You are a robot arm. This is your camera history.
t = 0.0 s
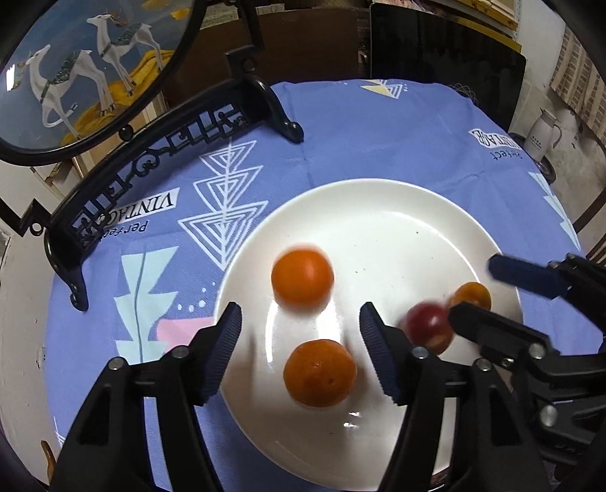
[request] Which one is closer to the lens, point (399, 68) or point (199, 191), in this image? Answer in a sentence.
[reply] Looking at point (399, 68) and point (199, 191), the camera sits closer to point (199, 191).
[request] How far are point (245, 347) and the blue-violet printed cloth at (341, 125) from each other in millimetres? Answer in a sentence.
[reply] Going straight from point (245, 347) to the blue-violet printed cloth at (341, 125) covers 305 millimetres.
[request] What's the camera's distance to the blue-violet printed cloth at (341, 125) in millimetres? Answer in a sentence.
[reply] The blue-violet printed cloth at (341, 125) has a depth from the camera of 299 millimetres.
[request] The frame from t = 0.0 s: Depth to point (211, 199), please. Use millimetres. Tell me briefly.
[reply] Point (211, 199) lies at roughly 254 millimetres from the camera.
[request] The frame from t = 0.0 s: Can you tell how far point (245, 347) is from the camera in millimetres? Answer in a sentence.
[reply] From the look of it, point (245, 347) is 155 millimetres from the camera.
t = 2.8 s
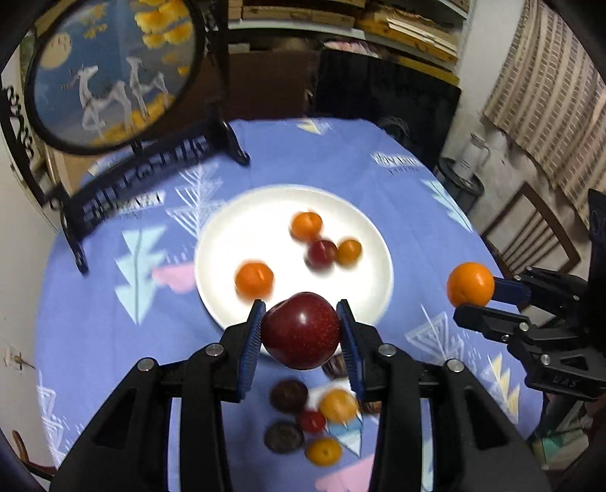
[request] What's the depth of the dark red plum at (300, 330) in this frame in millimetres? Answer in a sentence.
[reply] The dark red plum at (300, 330) has a depth from the camera of 95 millimetres.
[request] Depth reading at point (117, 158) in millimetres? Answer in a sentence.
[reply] Seen from the camera, point (117, 158) lies at a depth of 438 millimetres.
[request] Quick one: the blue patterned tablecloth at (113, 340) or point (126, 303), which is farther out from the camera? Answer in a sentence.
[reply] Comparing the blue patterned tablecloth at (113, 340) and point (126, 303), the more distant object is point (126, 303).
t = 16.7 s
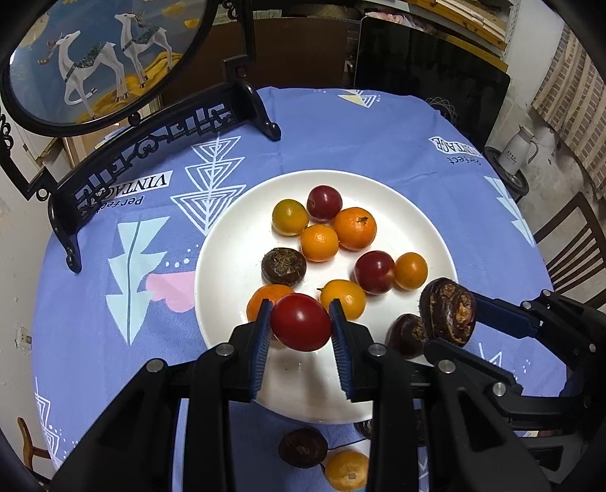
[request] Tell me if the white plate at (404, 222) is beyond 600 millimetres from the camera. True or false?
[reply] False.
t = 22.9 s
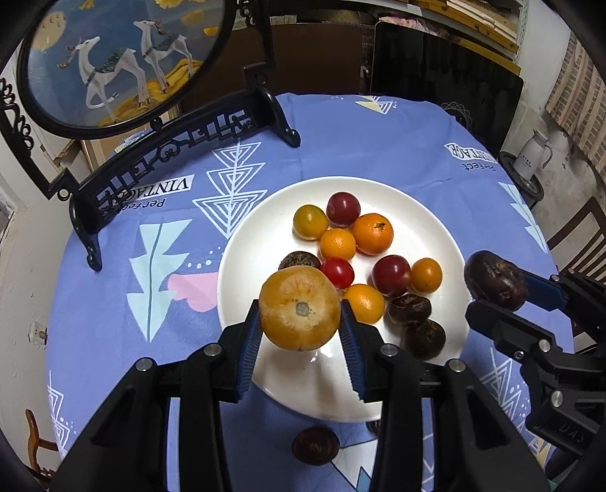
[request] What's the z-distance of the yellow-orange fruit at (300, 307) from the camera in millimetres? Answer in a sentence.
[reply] From where the picture was taken, the yellow-orange fruit at (300, 307) is about 101 millimetres away.
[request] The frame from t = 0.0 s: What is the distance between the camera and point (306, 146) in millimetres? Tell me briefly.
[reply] Point (306, 146) is at a depth of 284 millimetres.
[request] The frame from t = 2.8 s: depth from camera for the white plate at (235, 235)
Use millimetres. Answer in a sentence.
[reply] The z-distance from the camera to the white plate at (235, 235) is 321 millimetres.
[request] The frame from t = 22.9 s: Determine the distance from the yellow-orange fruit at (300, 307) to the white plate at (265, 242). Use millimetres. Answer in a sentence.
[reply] The real-world distance between the yellow-orange fruit at (300, 307) and the white plate at (265, 242) is approximately 151 millimetres.
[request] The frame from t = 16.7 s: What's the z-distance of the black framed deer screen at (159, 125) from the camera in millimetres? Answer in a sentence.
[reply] The black framed deer screen at (159, 125) lies at roughly 255 millimetres from the camera.
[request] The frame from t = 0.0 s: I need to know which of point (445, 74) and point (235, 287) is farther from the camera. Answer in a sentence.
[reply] Comparing point (235, 287) and point (445, 74), the more distant object is point (445, 74).
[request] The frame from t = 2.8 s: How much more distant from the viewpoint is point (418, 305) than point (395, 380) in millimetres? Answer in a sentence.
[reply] Seen from the camera, point (418, 305) lies further off than point (395, 380) by about 237 millimetres.
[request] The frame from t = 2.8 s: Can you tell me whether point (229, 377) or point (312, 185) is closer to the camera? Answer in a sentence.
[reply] Of point (229, 377) and point (312, 185), the lower depth value goes to point (229, 377).
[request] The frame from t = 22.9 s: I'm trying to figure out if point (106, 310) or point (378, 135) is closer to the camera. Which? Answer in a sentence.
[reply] For point (106, 310) versus point (378, 135), closer to the camera is point (106, 310).
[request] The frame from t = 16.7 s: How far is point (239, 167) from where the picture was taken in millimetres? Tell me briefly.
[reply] Point (239, 167) is at a depth of 309 millimetres.
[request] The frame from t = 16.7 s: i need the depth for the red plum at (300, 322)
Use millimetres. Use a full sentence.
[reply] The distance between the camera and the red plum at (300, 322) comes out to 101 millimetres.
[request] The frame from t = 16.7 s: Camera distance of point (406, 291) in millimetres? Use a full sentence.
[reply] The distance between the camera and point (406, 291) comes out to 220 millimetres.
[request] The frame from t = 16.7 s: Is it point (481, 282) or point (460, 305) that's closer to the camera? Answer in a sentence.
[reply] In the depth comparison of point (481, 282) and point (460, 305), the closer one is point (460, 305).
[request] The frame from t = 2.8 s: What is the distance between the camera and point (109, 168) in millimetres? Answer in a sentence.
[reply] From the look of it, point (109, 168) is 279 millimetres from the camera.
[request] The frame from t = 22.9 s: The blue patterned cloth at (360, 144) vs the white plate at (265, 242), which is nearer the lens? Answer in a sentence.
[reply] When the blue patterned cloth at (360, 144) and the white plate at (265, 242) are compared by distance to the camera, the closer is the white plate.
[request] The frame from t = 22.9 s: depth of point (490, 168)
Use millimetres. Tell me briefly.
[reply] Point (490, 168) has a depth from the camera of 325 millimetres.
